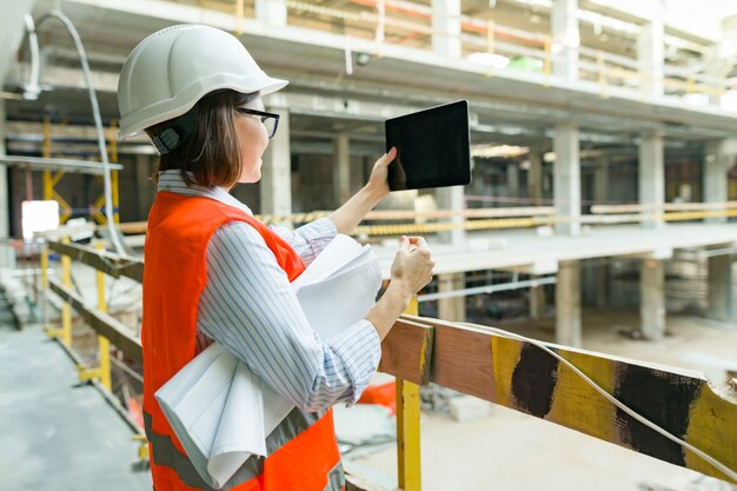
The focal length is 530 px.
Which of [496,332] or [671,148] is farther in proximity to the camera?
[671,148]

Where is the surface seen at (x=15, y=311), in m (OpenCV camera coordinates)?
(-4.23, 0.79, 6.36)

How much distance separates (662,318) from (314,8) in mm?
15933

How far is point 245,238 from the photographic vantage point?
3.51ft

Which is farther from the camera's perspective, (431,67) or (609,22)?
(609,22)

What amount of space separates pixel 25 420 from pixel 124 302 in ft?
12.0

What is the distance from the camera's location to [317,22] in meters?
17.1

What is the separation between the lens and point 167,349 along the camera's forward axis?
1150mm

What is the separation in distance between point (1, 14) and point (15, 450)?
3046 millimetres

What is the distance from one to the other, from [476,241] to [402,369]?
10.2 meters

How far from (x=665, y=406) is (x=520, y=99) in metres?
12.9

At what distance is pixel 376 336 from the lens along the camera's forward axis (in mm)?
1152

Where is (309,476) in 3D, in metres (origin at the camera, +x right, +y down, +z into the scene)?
(-0.14, 0.55, 1.25)

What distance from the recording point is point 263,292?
1048mm

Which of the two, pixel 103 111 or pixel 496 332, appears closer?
pixel 496 332

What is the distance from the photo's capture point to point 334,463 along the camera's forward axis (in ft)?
4.52

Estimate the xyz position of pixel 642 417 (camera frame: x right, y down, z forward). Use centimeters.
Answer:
(50, 31, 97)

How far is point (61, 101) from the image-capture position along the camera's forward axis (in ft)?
31.0

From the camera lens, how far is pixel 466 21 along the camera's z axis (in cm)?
1006

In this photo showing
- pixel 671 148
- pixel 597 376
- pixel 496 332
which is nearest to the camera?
pixel 597 376

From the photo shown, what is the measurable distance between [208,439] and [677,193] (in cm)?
2929

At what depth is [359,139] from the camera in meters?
17.2

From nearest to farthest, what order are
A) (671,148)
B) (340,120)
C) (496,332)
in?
(496,332) < (340,120) < (671,148)
